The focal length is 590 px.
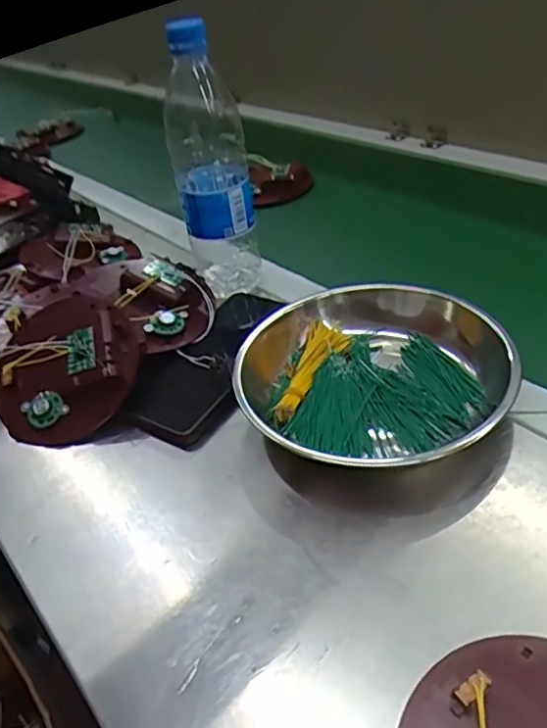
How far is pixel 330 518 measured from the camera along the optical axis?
14.44 inches

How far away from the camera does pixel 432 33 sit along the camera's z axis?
0.816m

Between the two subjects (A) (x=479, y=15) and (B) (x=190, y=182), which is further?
(A) (x=479, y=15)

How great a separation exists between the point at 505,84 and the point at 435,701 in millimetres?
882

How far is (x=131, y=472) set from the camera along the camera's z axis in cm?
39.9

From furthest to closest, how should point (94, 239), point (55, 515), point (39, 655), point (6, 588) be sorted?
point (6, 588)
point (39, 655)
point (94, 239)
point (55, 515)

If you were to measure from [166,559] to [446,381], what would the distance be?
0.225m

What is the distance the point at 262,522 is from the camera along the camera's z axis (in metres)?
0.359

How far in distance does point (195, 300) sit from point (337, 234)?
0.376m

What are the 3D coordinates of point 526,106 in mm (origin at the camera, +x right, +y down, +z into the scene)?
(397, -403, 919)

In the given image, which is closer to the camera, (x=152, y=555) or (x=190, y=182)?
(x=152, y=555)

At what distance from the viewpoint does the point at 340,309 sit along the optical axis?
1.470 feet

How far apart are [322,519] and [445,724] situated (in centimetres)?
13.4

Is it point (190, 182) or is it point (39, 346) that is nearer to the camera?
point (39, 346)

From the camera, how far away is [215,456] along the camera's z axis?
0.405 metres

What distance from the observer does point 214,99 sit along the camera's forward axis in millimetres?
471

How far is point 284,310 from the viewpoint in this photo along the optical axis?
458 mm

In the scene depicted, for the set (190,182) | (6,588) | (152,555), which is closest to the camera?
(152,555)

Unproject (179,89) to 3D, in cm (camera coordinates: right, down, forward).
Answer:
(-7.2, -21.1, 45.2)

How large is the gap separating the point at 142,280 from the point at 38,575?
257mm

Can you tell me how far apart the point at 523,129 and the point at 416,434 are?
75.1cm

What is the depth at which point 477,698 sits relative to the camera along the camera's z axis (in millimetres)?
250

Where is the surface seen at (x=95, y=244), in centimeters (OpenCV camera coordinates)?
(-18.9, -12.7, 62.4)
